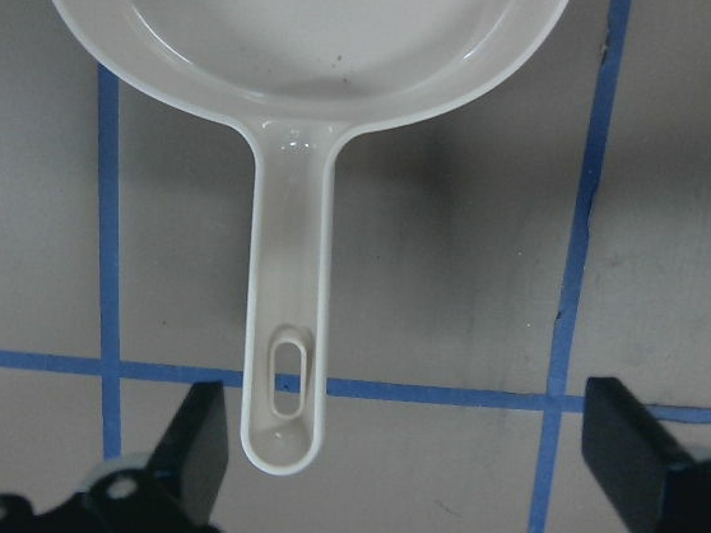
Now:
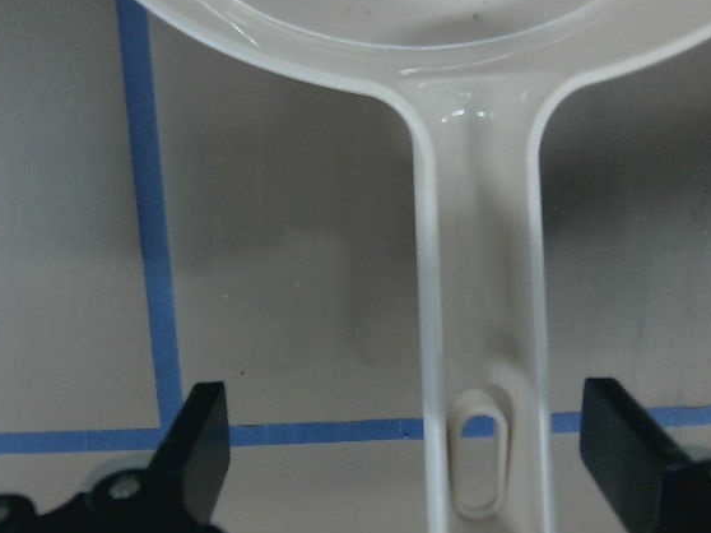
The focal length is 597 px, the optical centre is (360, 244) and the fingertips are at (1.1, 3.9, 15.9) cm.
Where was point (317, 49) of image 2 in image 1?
[221, 94]
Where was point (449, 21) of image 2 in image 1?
[325, 82]
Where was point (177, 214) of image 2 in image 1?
[126, 200]
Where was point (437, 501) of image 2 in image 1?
[245, 395]
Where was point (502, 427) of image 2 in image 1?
[303, 354]
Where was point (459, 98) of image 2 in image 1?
[292, 134]
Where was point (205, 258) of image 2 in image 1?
[144, 234]
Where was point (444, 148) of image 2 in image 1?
[280, 165]
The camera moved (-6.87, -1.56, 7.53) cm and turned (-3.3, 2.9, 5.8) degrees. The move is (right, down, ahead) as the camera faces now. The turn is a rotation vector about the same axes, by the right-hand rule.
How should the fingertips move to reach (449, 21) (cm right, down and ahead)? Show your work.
In image 1: (325, 82)
Lens distortion: small
With the camera's turn undone = (325, 82) rotated by (3.3, -2.9, -5.8) degrees = (275, 50)
Parallax in x = 275 - 449 = -174 px
Pixels from centre = 275 - 360 = -85 px
Depth = (focal length * move right - pixels from centre * move ahead) / parallax = (597 * (-6.87) - (-85) * 7.53) / (-174) = (-4101.39 - (-640.05)) / (-174) = -3461.34 / (-174) = 19.9 cm
Right of the camera = (x - centre x) * depth / focal length = (449 - 360) * 19.9 / 597 = 3.0 cm
Down from the camera = (y - centre y) * depth / focal length = (21 - 244) * 19.9 / 597 = -7.4 cm
From the fingertips = (right, down, depth) - fingertips = (3.0, -7.4, 19.9) - (1.1, 3.9, 15.9) = (1.9, -11.3, 4.0) cm
If I closed now, would that point be between the fingertips? no
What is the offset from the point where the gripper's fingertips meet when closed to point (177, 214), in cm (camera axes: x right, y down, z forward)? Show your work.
In image 1: (126, 200)
Lens distortion: small
With the camera's turn undone = (126, 200) rotated by (3.3, -2.9, -5.8) degrees = (84, 190)
Parallax in x = 84 - 177 = -93 px
Pixels from centre = 84 - 360 = -276 px
Depth = (focal length * move right - pixels from centre * move ahead) / parallax = (597 * (-6.87) - (-276) * 7.53) / (-93) = (-4101.39 - (-2078.28)) / (-93) = -2023.11 / (-93) = 21.8 cm
Right of the camera = (x - centre x) * depth / focal length = (177 - 360) * 21.8 / 597 = -6.7 cm
Down from the camera = (y - centre y) * depth / focal length = (214 - 244) * 21.8 / 597 = -1.1 cm
From the fingertips = (right, down, depth) - fingertips = (-6.7, -1.1, 21.8) - (1.1, 3.9, 15.9) = (-7.8, -5.0, 5.9) cm
If I closed now, would that point be between the fingertips? no
